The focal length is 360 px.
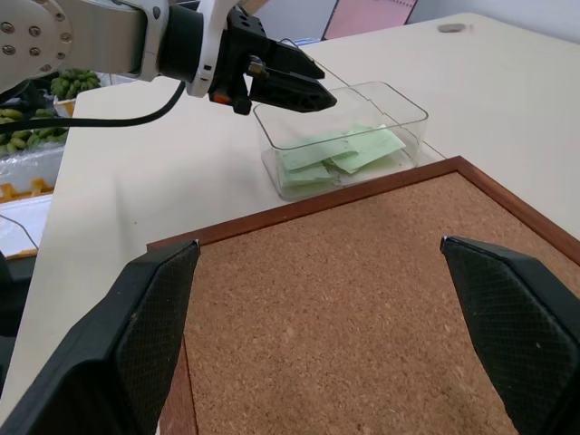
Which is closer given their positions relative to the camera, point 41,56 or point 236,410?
point 236,410

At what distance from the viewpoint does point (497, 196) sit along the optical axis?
0.939 feet

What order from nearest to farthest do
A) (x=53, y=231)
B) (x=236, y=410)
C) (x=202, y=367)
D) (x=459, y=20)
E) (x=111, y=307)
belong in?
1. (x=111, y=307)
2. (x=236, y=410)
3. (x=202, y=367)
4. (x=53, y=231)
5. (x=459, y=20)

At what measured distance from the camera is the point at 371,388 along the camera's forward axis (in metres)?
0.184

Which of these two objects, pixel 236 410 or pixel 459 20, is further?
pixel 459 20

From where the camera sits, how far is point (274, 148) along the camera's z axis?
1.008ft

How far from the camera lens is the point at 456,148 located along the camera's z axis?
35.8 cm

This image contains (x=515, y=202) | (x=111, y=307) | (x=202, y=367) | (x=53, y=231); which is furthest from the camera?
(x=53, y=231)

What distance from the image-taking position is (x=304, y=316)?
0.220 meters

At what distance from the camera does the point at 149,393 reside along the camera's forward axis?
0.215ft

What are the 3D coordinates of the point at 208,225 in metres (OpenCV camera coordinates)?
(-0.067, 0.007, 0.315)

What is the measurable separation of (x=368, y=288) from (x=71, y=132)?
46.5cm

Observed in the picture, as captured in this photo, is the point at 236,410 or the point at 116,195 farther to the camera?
the point at 116,195

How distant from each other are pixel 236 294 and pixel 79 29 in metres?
0.194

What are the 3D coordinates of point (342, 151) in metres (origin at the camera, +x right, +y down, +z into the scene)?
(0.055, -0.063, 0.343)

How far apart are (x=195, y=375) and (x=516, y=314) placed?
0.582 ft

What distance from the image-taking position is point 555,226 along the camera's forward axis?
256 millimetres

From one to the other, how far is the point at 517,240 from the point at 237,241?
20.5 centimetres

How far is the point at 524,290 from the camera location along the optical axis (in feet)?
0.220

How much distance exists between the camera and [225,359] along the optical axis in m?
0.206

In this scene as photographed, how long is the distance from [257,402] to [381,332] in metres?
0.080

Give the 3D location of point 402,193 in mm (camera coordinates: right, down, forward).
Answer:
(100, -20, 301)

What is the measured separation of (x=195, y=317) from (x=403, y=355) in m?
0.129
